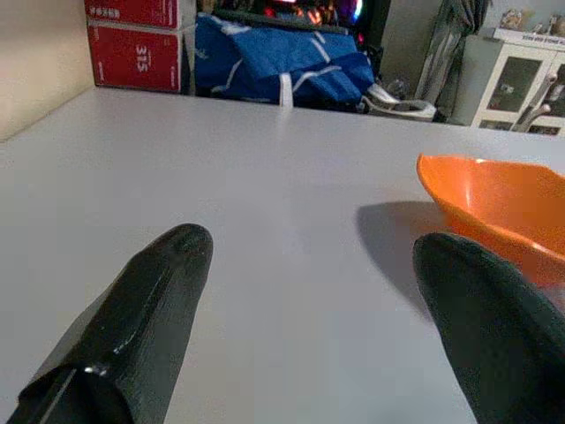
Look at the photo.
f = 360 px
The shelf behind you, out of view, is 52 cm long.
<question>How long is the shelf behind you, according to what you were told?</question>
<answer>The shelf behind me is 52 cm long.</answer>
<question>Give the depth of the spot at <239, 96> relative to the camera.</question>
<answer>70.1 centimeters</answer>
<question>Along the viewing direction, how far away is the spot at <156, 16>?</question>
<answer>61.8 centimeters</answer>
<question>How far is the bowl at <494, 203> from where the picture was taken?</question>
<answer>35.9 centimeters</answer>
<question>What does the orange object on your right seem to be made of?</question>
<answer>Probably smooth plastic</answer>
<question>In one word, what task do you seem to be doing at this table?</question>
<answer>Grasping</answer>
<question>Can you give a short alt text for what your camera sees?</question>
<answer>Two dark gripper fingers reach over a pale tabletop with an orange bowl at the right and bags and boxes in the background.</answer>
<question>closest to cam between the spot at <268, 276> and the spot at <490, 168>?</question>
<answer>the spot at <268, 276></answer>
